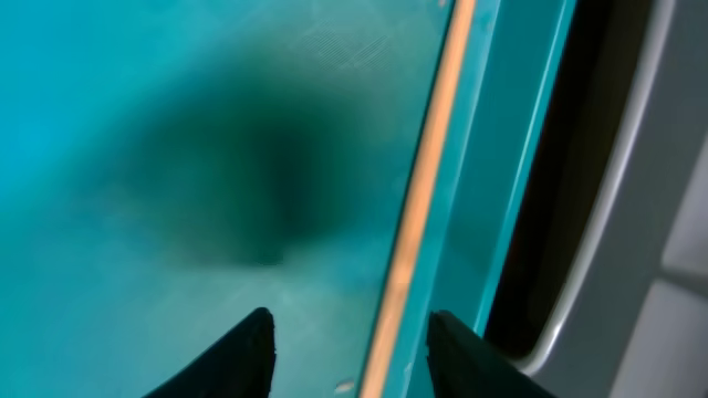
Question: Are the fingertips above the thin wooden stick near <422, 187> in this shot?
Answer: No

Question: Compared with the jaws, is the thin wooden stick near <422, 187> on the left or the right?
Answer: Right

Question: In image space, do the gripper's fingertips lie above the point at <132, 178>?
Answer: No

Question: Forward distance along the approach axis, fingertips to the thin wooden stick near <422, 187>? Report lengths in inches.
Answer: 1.6 inches

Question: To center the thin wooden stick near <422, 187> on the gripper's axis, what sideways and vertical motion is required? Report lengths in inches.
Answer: 0.9 inches to the right and 0.9 inches up

